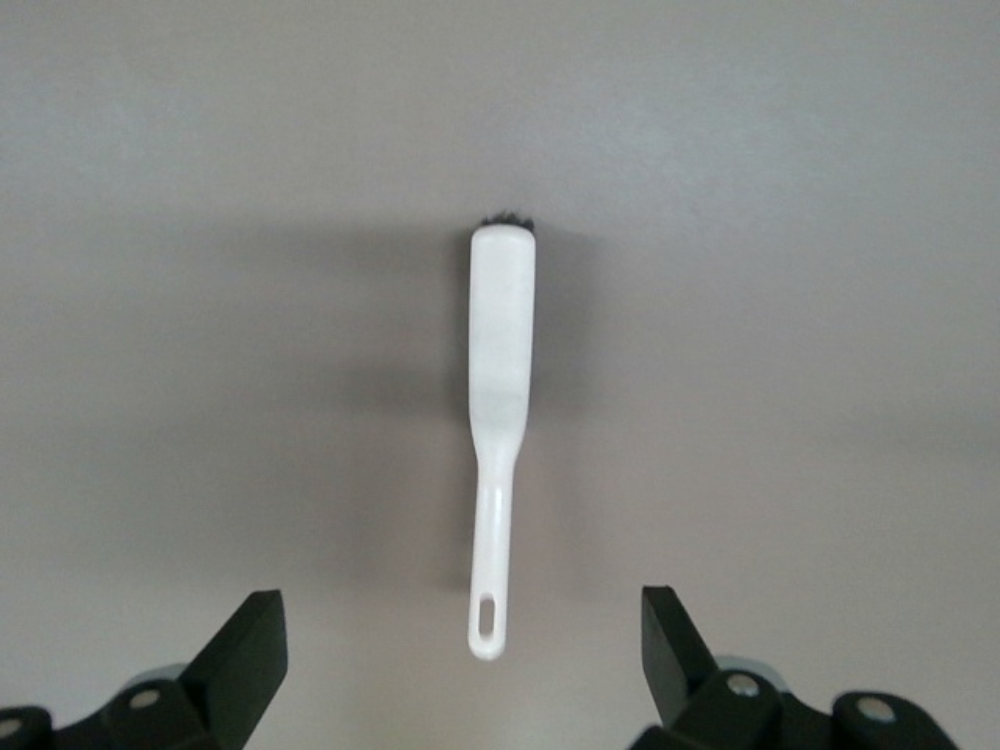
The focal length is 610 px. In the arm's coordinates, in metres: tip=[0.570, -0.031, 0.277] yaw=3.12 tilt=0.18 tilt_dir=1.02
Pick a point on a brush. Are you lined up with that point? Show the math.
Brush: at (503, 360)
Spot straight below the gripper: (515, 374)
Gap right in the picture ≈ -0.007 m
Gap up in the picture ≈ 0.010 m
Picture right, in the arm's axes = (cos(yaw), sin(yaw)) = (cos(3.12), sin(3.12)) = (-1.000, 0.022)
Picture up, in the arm's axes = (-sin(yaw), cos(yaw)) = (-0.022, -1.000)
Move = gap right · picture right + gap up · picture up = -0.007 · (-1.000, 0.022) + 0.010 · (-0.022, -1.000) = (0.007, -0.010) m
Target = tip + move = (0.570, -0.031) + (0.007, -0.010) = (0.577, -0.041) m
Length of the move = √(0.007² + (-0.010)²) = 0.012 m
Lined up (within 0.02 m)? 0.012 < 0.02, so yes
